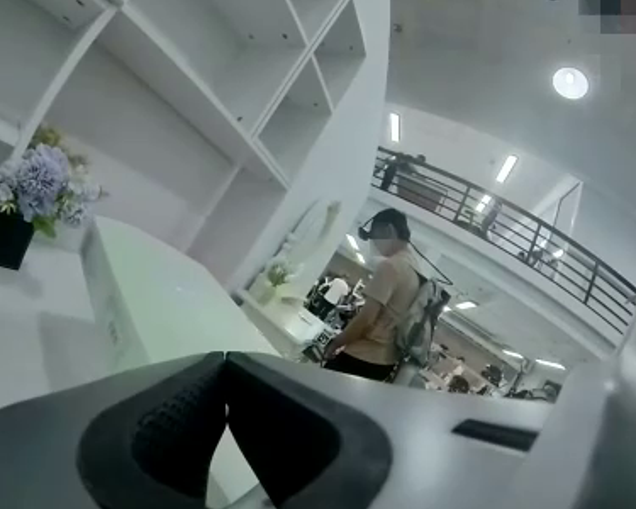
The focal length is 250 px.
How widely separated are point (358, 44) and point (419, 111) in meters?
4.555

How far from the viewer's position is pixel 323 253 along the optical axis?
2.308m

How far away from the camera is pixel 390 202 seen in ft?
14.967

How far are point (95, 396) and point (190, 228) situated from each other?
90.0 cm

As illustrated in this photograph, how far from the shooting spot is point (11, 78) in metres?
0.176

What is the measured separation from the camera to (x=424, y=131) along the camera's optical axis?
4.683 m

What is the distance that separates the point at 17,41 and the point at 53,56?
3.22 inches

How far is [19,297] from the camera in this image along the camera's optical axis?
0.235 m

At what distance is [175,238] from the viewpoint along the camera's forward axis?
809mm

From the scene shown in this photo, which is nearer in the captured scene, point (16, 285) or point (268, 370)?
point (268, 370)

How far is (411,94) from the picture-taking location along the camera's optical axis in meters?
4.376

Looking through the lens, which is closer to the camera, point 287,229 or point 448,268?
point 287,229

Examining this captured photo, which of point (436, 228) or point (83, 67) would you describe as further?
point (436, 228)

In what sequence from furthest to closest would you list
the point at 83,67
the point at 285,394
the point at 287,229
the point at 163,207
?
the point at 287,229
the point at 163,207
the point at 83,67
the point at 285,394

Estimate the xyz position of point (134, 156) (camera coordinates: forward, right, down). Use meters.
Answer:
(0.530, -0.474, -0.264)

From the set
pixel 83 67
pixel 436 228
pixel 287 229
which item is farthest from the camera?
pixel 436 228

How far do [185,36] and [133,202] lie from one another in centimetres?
49.8

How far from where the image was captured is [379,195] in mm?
4617

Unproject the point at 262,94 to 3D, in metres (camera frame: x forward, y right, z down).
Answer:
(0.570, -0.118, -0.407)

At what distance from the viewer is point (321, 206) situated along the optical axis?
1670 mm

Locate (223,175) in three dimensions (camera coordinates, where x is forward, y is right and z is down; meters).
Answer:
(0.862, -0.336, -0.291)

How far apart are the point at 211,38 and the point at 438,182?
469.4 centimetres

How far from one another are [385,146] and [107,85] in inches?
204.90
